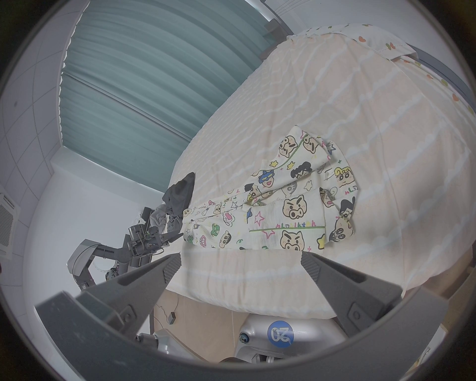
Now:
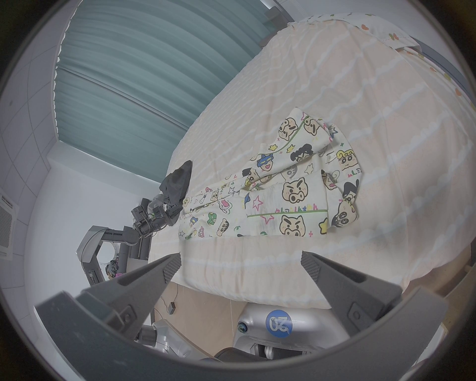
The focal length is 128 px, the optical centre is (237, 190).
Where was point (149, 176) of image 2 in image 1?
[152, 185]
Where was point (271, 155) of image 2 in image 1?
[272, 171]
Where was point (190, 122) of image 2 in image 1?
[193, 134]
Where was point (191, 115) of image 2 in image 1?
[193, 126]
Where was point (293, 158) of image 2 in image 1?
[293, 176]
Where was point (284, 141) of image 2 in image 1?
[284, 157]
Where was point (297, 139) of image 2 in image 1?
[296, 156]
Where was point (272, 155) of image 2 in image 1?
[273, 171]
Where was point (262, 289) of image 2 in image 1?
[263, 300]
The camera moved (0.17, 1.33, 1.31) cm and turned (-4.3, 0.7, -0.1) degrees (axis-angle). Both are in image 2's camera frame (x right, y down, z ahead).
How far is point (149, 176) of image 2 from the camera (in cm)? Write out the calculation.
In image 1: (152, 185)
Lens distortion: too large to triangulate
Depth ≈ 244.9 cm
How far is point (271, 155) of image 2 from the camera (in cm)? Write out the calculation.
In image 1: (272, 171)
Lens distortion: small
Without the rotation = (272, 171) rotated by (4.3, -0.7, 0.1) degrees = (271, 161)
Shift in y = 161 - 155 = 6 px, too small to triangulate
Depth ≈ 28.4 cm
